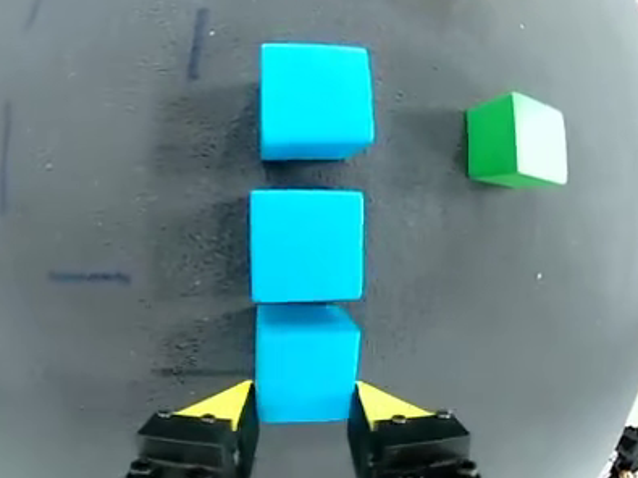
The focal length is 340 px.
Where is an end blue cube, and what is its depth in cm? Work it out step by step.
Position in the image: (304, 365)
Edges: (256, 364), (359, 364)
Size in the image = 359 - 256 = 103 px
True size: about 3.0 cm
Depth = focal length * true size / size in the image = 340 * 3.0 / 103 = 9.9 cm
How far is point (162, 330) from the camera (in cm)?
11.5
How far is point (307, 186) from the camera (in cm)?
11.6
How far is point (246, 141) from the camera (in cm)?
11.1
